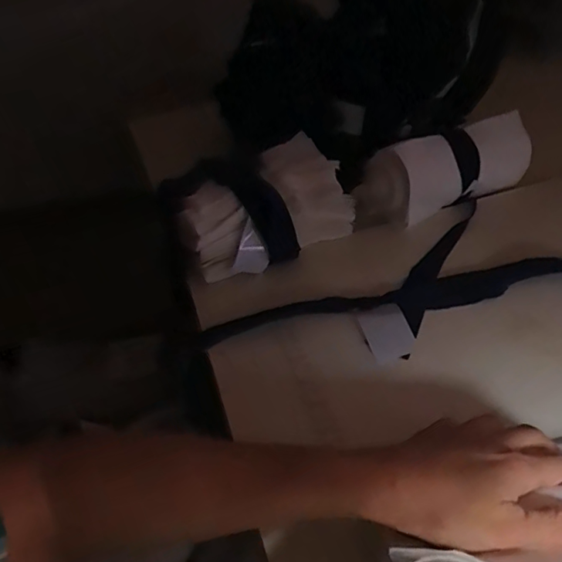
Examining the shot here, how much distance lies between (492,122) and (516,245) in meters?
0.149

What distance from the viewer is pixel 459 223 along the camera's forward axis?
23.10 inches

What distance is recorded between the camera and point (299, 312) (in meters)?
0.491

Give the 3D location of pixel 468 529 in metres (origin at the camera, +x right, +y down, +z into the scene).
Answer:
(0.100, 0.133, 0.267)

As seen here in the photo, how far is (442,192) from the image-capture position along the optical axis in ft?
1.911

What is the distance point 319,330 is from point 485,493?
0.747 ft

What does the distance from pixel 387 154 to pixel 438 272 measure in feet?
0.484

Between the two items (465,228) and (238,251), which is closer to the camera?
(238,251)

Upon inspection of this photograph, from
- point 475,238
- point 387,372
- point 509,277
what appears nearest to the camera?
point 387,372

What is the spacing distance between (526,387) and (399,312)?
0.126 m

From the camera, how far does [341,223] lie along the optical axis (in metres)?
0.566

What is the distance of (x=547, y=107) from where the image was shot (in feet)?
2.931

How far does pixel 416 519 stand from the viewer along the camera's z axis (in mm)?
269

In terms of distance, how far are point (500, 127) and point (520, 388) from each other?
0.314 meters

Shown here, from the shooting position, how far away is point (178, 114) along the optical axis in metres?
0.806

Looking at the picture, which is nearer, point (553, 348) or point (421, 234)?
point (553, 348)

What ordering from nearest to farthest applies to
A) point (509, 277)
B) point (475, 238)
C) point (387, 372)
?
point (387, 372)
point (509, 277)
point (475, 238)

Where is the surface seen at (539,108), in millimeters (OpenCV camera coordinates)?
(452, -302, 875)

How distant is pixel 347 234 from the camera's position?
578mm

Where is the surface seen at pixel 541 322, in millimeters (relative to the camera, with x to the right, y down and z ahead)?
(244, 39, 469)

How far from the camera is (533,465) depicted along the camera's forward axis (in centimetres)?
29.9

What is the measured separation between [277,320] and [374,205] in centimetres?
21.6

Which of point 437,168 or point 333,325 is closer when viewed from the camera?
point 333,325
